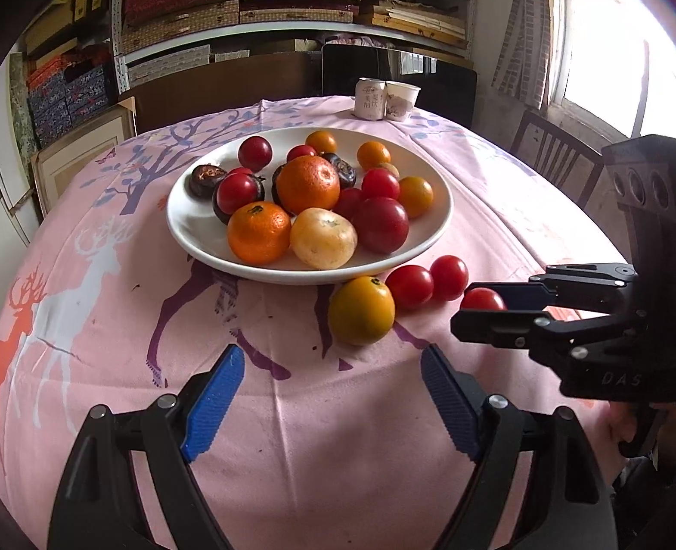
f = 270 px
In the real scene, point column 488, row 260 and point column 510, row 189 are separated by 7.4 in, point to point.
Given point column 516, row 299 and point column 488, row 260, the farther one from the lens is point column 488, row 260.
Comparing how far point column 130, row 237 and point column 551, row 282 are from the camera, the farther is point column 130, row 237.
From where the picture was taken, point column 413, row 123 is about 18.9 in away.
